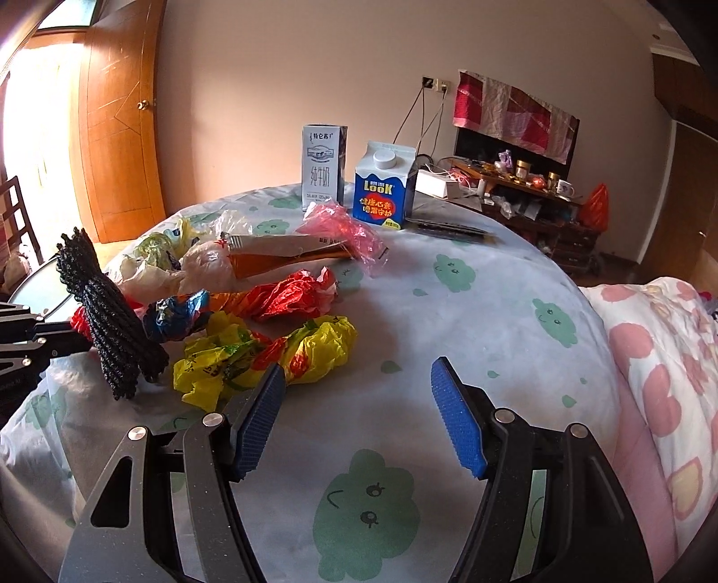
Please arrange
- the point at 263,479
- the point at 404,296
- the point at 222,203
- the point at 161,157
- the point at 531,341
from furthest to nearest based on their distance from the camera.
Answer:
the point at 161,157 > the point at 222,203 > the point at 404,296 > the point at 531,341 > the point at 263,479

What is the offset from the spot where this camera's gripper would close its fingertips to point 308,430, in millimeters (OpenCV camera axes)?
(-26, 35, 2)

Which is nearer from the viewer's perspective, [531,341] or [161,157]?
[531,341]

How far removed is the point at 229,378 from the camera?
13.2cm

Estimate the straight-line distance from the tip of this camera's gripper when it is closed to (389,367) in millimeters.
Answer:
53

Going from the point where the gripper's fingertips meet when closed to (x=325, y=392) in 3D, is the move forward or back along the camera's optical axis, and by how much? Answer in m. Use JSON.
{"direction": "forward", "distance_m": 0.026}

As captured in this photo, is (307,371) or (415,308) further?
(415,308)

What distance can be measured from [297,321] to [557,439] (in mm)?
173

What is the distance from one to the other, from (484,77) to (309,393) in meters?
1.764

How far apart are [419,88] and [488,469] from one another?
5.995ft

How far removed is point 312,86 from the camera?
50.57 inches

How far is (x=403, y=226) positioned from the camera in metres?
0.367

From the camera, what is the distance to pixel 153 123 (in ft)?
3.765

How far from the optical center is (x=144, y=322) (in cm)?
13.2

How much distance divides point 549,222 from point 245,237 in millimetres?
1809

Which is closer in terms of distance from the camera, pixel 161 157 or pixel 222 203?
pixel 222 203

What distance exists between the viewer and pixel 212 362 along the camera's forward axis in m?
0.124

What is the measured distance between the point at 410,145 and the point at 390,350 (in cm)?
166.8

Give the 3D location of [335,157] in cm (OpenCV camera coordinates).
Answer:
(-2.6, -18.5, 34.2)

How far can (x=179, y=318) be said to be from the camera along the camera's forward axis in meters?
0.144

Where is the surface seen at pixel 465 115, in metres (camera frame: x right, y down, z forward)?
(0.615, -0.995, 1.223)

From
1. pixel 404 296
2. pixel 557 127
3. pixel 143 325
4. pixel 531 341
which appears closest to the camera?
pixel 143 325

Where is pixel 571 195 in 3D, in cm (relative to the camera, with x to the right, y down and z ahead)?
(133.4, -61.2, 124.5)

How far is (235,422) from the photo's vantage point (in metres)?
0.072

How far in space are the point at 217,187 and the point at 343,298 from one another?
1.804m

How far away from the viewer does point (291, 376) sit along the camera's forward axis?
144 millimetres

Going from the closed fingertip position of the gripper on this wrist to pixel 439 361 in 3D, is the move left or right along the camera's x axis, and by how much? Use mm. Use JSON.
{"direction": "right", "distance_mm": 34}
